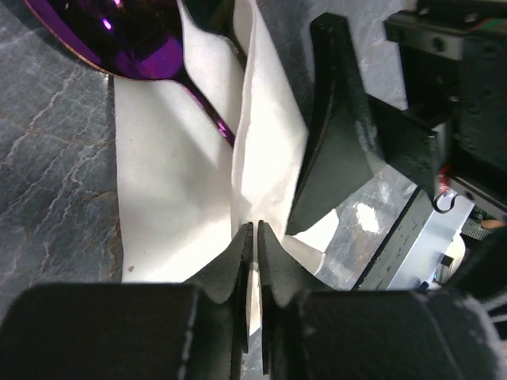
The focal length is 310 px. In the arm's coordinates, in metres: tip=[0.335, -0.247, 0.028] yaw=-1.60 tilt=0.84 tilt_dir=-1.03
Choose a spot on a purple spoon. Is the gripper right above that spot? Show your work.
Purple spoon: pixel (129, 39)
Spot straight below the gripper: (254, 229)
Gap right in the picture: about -0.038 m
Gap up in the picture: about 0.084 m
Picture right, in the arm's axes = (cos(yaw), sin(yaw)) = (cos(-1.60), sin(-1.60)) = (-0.029, -1.000)
Picture up, in the arm's axes = (-sin(yaw), cos(yaw)) = (1.000, -0.029)
Move = gap right * picture right + gap up * picture up = -0.038 * (-0.029, -1.000) + 0.084 * (1.000, -0.029) = (0.085, 0.036) m
Goal = tip + move = (0.335, -0.247) + (0.085, 0.036) = (0.420, -0.211) m
Distance to move = sqrt(0.085^2 + 0.036^2) = 0.092 m
Lined up (within 0.02 m)? 0.092 >= 0.02, so no
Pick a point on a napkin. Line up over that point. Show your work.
Napkin: pixel (188, 189)
Spot straight below the gripper: (254, 229)
Gap right in the picture: about -0.021 m
Gap up in the picture: about 0.021 m
Picture right, in the arm's axes = (cos(yaw), sin(yaw)) = (cos(-1.60), sin(-1.60)) = (-0.029, -1.000)
Picture up, in the arm's axes = (-sin(yaw), cos(yaw)) = (1.000, -0.029)
Move = gap right * picture right + gap up * picture up = -0.021 * (-0.029, -1.000) + 0.021 * (1.000, -0.029) = (0.022, 0.020) m
Goal = tip + move = (0.335, -0.247) + (0.022, 0.020) = (0.357, -0.227) m
Distance to move = sqrt(0.022^2 + 0.020^2) = 0.030 m
Lined up already (within 0.02 m)? 0.030 >= 0.02, so no
